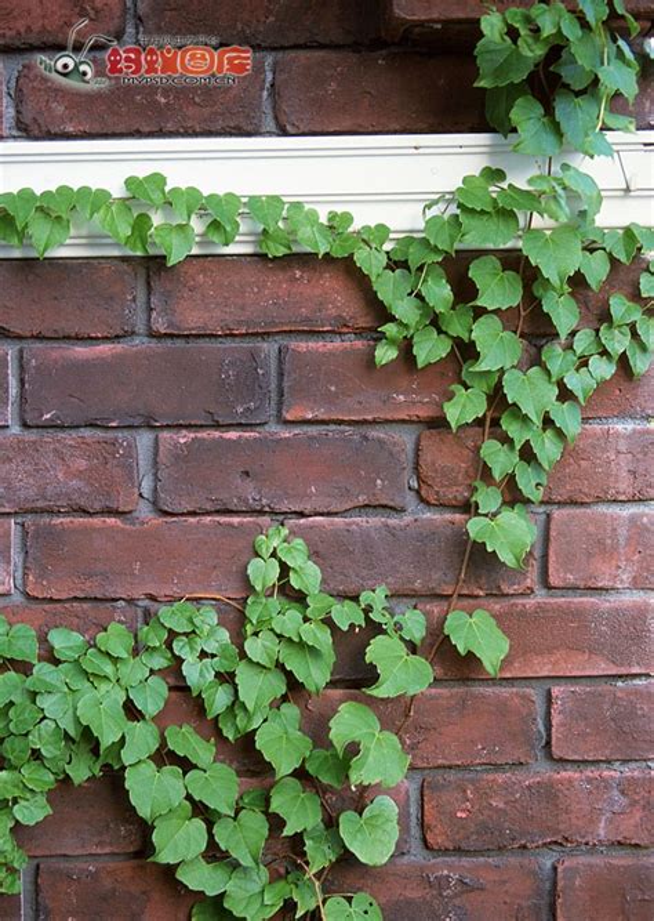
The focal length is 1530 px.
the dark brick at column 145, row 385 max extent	0.7 ft
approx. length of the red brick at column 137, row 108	0.7 ft
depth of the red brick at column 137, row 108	4.1 ft
